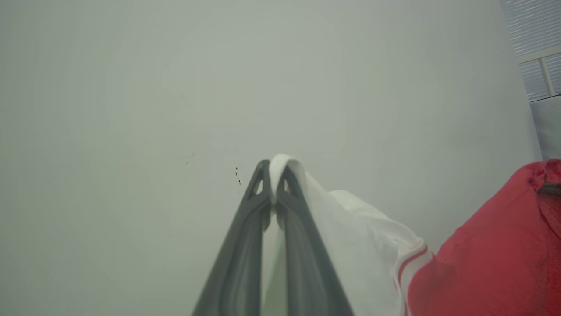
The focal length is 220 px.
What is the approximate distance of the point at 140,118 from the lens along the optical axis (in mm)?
441

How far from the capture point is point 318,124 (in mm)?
528

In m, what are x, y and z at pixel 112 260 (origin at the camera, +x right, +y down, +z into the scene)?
(-0.294, 0.190, 0.360)

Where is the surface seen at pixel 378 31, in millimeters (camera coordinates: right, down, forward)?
(256, -314, 548)

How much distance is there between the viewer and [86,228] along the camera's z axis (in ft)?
1.205

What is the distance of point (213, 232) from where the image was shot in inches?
19.10

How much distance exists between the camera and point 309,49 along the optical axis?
519mm

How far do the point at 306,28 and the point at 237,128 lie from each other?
29.8 centimetres

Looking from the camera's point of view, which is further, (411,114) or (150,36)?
(411,114)

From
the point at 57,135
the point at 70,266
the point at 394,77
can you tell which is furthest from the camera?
the point at 394,77

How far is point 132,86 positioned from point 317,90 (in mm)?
412

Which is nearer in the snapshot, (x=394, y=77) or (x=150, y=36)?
(x=150, y=36)

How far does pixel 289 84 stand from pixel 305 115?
84 millimetres

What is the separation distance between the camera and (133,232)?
1.385 feet

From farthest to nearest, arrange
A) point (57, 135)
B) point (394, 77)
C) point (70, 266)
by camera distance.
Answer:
1. point (394, 77)
2. point (57, 135)
3. point (70, 266)

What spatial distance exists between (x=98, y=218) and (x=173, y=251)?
0.157 meters

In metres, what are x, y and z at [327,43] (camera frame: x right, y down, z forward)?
(0.118, -0.270, 0.528)

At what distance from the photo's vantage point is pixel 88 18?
423 millimetres

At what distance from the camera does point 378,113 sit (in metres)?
0.554

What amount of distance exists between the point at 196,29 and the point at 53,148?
0.380 m

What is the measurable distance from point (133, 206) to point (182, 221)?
102 mm

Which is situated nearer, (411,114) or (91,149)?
(91,149)

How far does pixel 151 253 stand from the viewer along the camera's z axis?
0.432m
